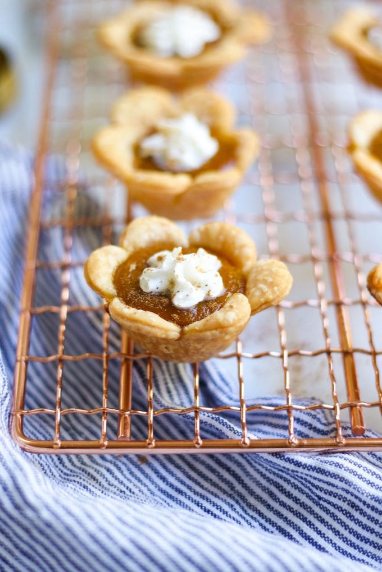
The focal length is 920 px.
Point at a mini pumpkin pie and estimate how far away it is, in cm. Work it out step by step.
Pixel: (183, 286)
Edge pixels: (86, 279), (289, 291)
Apparent span = √((289 − 86)² + (291 − 279)²) = 203 px
Actual span ≈ 6.4 cm
Depth = focal length × actual span ÷ apparent span = 920 × 6.4 ÷ 203 = 29.0 cm
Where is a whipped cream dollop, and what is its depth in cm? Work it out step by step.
Pixel: (183, 277)
Edge pixels: (141, 275), (222, 279)
Apparent span = √((222 − 141)² + (279 − 275)²) = 81 px
Actual span ≈ 2.6 cm
Depth = focal length × actual span ÷ apparent span = 920 × 2.6 ÷ 81 = 29.5 cm
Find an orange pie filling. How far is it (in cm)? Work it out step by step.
Pixel: (163, 301)
Edge pixels: (113, 281), (242, 292)
Apparent span = √((242 − 113)² + (292 − 281)²) = 129 px
Actual span ≈ 4.1 cm
Depth = focal length × actual span ÷ apparent span = 920 × 4.1 ÷ 129 = 29.2 cm
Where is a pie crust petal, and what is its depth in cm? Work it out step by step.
Pixel: (142, 323)
Edge pixels: (109, 309), (178, 338)
Apparent span = √((178 − 109)² + (338 − 309)²) = 75 px
Actual span ≈ 2.3 cm
Depth = focal length × actual span ÷ apparent span = 920 × 2.3 ÷ 75 = 28.2 cm
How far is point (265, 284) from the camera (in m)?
0.288
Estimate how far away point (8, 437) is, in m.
0.282
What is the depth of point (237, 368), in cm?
31.8
